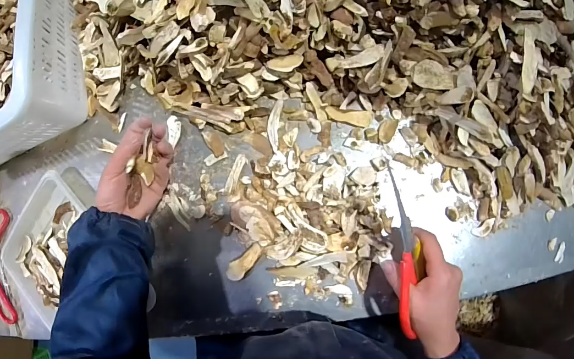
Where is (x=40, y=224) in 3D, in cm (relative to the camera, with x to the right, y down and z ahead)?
(-38.9, 5.7, 43.3)

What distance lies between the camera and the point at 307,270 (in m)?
0.399

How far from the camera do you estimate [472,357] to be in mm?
305

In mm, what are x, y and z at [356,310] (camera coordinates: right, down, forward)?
(91, 157, 393)

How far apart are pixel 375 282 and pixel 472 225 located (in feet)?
0.499

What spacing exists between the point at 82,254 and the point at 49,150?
0.253 m

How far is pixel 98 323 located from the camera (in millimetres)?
290

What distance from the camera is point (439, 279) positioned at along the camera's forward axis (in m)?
0.312

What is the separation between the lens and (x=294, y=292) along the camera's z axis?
401mm

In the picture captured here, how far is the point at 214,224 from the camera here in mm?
411

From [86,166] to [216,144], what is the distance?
0.676ft

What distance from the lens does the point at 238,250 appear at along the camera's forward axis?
40.9 centimetres

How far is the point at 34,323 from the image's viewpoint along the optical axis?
0.415 meters

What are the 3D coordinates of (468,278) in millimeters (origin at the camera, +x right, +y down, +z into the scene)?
(246, 113, 388)

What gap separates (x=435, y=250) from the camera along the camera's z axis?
323mm

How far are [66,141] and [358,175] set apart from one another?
1.398ft
